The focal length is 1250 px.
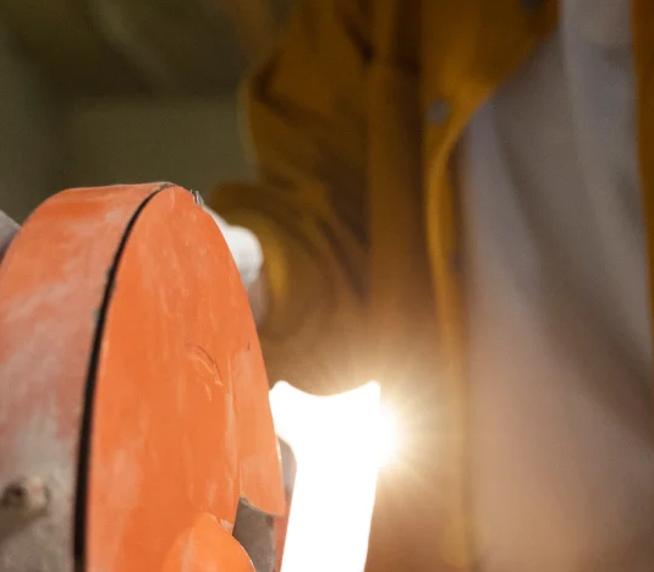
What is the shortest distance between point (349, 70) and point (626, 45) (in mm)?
320

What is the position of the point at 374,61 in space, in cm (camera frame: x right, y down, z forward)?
(5, -24, 137)

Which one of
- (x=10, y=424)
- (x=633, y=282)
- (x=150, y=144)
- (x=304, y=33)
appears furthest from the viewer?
(x=150, y=144)

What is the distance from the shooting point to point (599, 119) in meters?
1.22

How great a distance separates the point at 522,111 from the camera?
4.23 feet

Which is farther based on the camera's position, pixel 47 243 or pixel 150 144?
pixel 150 144

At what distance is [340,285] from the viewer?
1350 millimetres

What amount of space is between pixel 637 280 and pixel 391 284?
0.26 meters

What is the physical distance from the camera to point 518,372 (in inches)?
49.1

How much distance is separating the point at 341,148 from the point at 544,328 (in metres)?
0.33

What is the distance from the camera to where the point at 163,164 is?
5106 mm

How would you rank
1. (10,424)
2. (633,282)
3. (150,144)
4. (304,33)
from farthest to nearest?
(150,144)
(304,33)
(633,282)
(10,424)

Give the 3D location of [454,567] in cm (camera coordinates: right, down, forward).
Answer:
(13, 28, 122)

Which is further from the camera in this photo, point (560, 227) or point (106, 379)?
point (560, 227)

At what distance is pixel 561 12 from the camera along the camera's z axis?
125 cm

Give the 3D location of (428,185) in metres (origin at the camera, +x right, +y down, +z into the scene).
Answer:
(0.10, -0.10, 1.26)

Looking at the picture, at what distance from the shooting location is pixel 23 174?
4.78m

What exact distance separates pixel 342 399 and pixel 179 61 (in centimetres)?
214

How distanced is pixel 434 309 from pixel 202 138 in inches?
154

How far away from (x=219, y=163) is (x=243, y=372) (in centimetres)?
449

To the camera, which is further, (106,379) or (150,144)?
(150,144)

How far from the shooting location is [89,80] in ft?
16.5

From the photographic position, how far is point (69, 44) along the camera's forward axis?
4809mm
